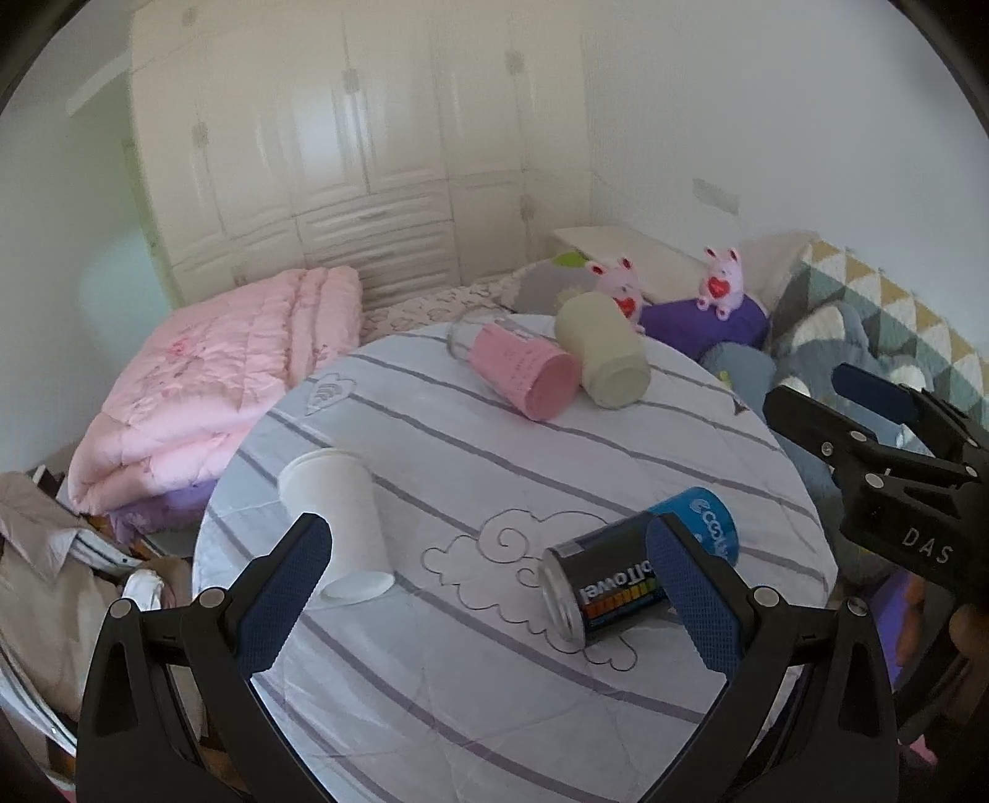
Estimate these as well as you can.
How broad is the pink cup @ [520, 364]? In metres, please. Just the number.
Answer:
0.061
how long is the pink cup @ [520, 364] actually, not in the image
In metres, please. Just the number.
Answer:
0.106
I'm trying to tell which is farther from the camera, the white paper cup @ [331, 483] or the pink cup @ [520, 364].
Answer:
pink cup
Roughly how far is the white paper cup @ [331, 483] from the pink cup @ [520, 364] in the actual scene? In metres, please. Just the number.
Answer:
0.178
